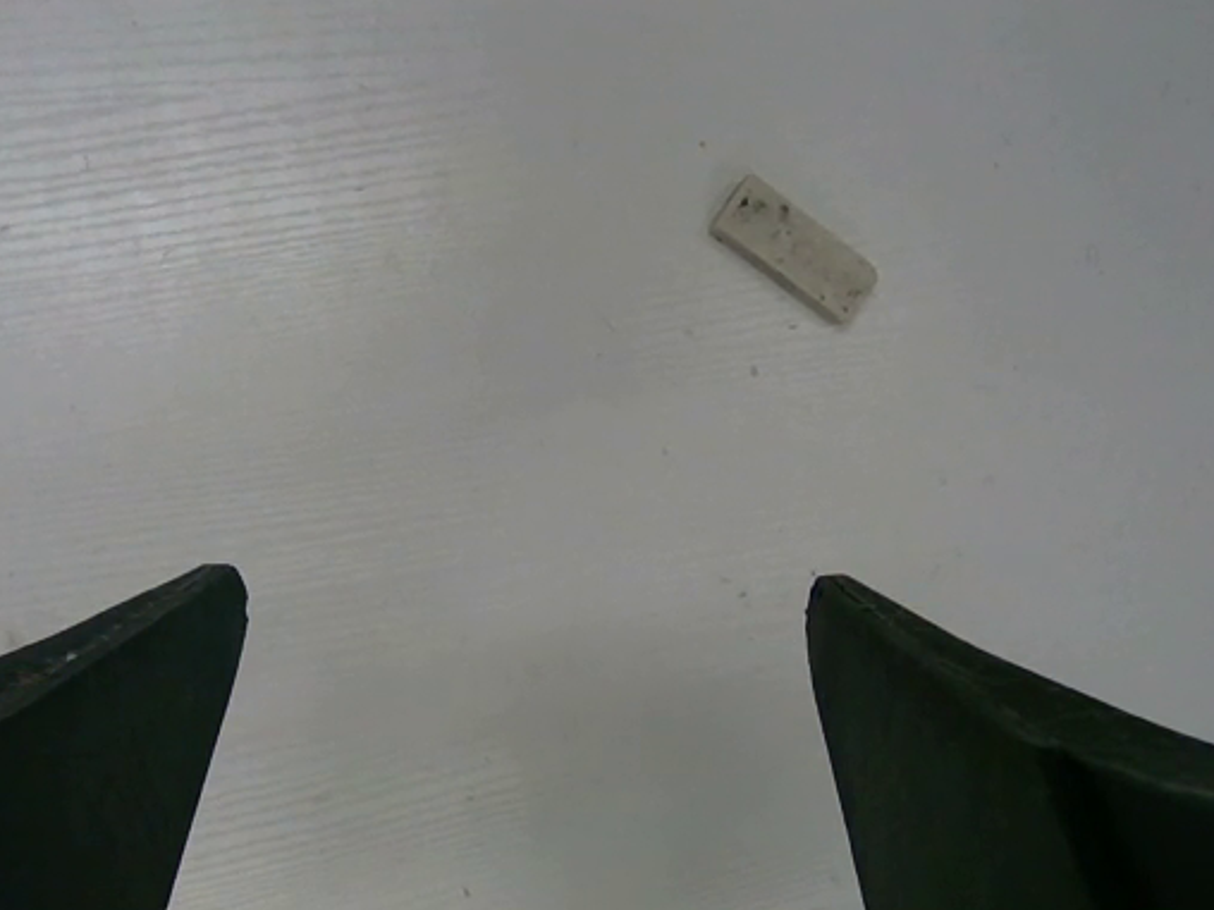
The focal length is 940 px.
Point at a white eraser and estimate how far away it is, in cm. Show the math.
Position in the image: (758, 223)
Opposite edges: (727, 201), (863, 298)
Size in pixels = sqrt((863 - 727)**2 + (298 - 201)**2) = 167 px
True size ~ 5.4 cm
Depth = focal length * true size / size in pixels = 940 * 5.4 / 167 = 30.4 cm
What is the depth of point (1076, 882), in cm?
7.2
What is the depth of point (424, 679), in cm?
29.4
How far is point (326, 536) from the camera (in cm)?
28.7
